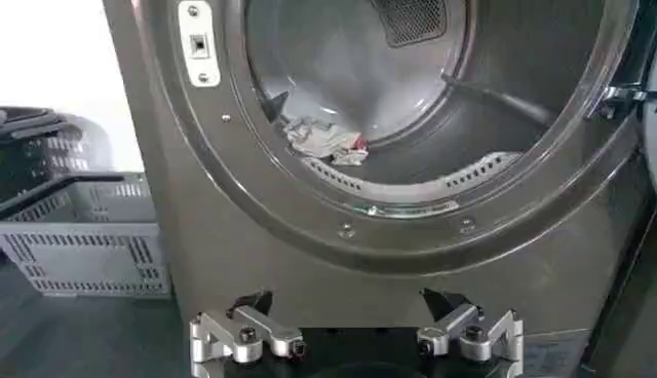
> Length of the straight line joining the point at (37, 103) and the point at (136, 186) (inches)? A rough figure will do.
Somewhere around 1 inch.
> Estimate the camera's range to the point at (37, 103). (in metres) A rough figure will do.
Approximately 0.07 metres.
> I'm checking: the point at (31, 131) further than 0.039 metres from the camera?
yes
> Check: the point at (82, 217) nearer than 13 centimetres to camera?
yes
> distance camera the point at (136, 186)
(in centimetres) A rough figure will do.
6 centimetres, roughly.
